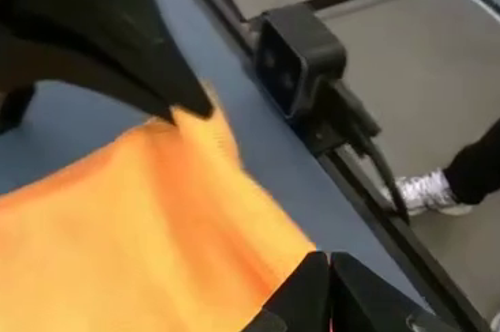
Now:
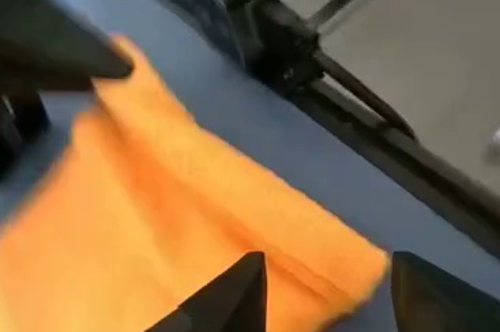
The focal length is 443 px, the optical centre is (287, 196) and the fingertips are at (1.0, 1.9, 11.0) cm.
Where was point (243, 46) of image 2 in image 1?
[298, 103]
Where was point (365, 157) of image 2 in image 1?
[375, 233]
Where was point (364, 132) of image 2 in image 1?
[376, 212]
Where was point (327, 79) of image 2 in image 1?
[349, 149]
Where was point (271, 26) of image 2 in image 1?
[329, 97]
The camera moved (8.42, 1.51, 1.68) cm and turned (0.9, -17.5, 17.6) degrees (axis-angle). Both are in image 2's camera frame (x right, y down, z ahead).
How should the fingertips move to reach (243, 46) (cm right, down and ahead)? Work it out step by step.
Same point in image 1: (298, 103)
Lens distortion: small
Without the rotation = (298, 103) rotated by (-0.9, 17.5, -17.6) degrees = (407, 86)
Parallax in x = 407 - 243 = 164 px
Pixels from centre = 407 - 287 = 120 px
Depth = (focal length * move right - pixels from centre * move ahead) / parallax = (443 * 8.42 - 120 * 1.68) / 164 = (3730.06 - 201.6) / 164 = 3528.46 / 164 = 21.5 cm
Right of the camera = (x - centre x) * depth / focal length = (243 - 287) * 21.5 / 443 = -2.1 cm
Down from the camera = (y - centre y) * depth / focal length = (46 - 196) * 21.5 / 443 = -7.3 cm
From the fingertips = (right, down, depth) - fingertips = (-2.1, -7.3, 21.5) - (1.0, 1.9, 11.0) = (-3.1, -9.2, 10.5) cm
If I closed now, would that point be between the fingertips? no
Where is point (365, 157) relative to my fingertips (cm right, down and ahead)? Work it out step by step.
Same point in image 1: (375, 233)
Lens distortion: small
Without the rotation = (375, 233) rotated by (-0.9, 17.5, -17.6) degrees = (537, 191)
Parallax in x = 537 - 365 = 172 px
Pixels from centre = 537 - 287 = 250 px
Depth = (focal length * move right - pixels from centre * move ahead) / parallax = (443 * 8.42 - 250 * 1.68) / 172 = (3730.06 - 420) / 172 = 3310.06 / 172 = 19.2 cm
Right of the camera = (x - centre x) * depth / focal length = (365 - 287) * 19.2 / 443 = 3.4 cm
Down from the camera = (y - centre y) * depth / focal length = (157 - 196) * 19.2 / 443 = -1.7 cm
From the fingertips = (right, down, depth) - fingertips = (3.4, -1.7, 19.2) - (1.0, 1.9, 11.0) = (2.4, -3.6, 8.2) cm
If I closed now, would that point be between the fingertips? no
